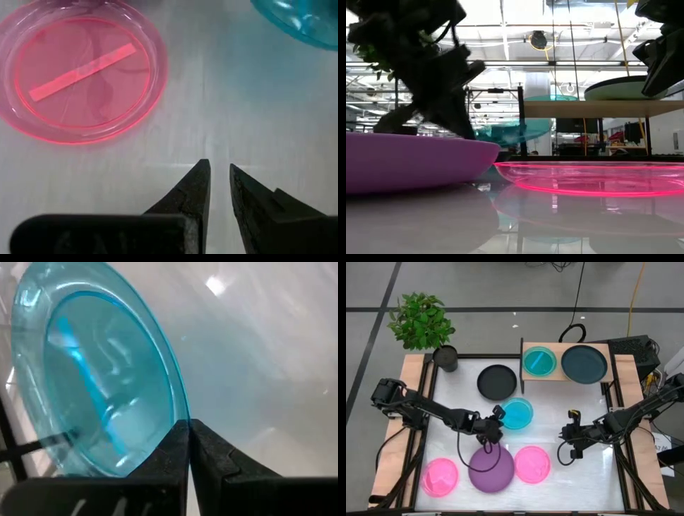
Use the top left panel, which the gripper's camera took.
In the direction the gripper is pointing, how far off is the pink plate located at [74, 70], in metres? 0.126 metres
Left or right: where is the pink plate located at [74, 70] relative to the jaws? Left
